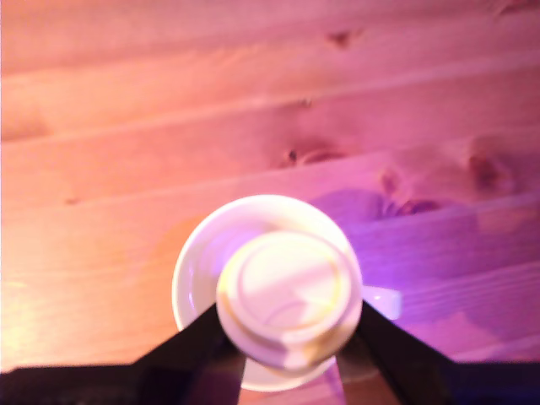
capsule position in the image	(287, 295)
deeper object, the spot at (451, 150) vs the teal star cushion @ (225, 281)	Not in frame.
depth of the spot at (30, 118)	23.3 cm.
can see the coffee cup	Y.
